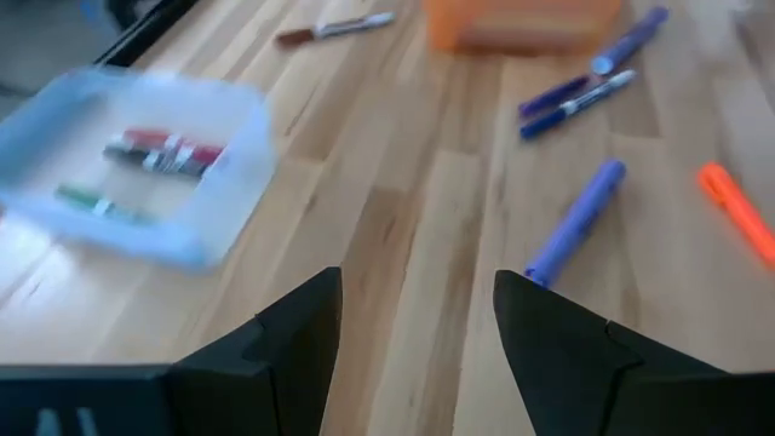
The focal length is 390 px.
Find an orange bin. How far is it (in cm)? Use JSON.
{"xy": [523, 26], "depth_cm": 37.5}
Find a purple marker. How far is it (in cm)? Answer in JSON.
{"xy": [561, 92], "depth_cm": 35.1}
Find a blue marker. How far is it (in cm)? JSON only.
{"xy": [618, 82], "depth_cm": 35.0}
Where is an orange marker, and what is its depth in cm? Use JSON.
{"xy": [719, 187], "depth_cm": 27.2}
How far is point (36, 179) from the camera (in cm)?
30.6
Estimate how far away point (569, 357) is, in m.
0.072
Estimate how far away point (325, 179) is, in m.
0.316
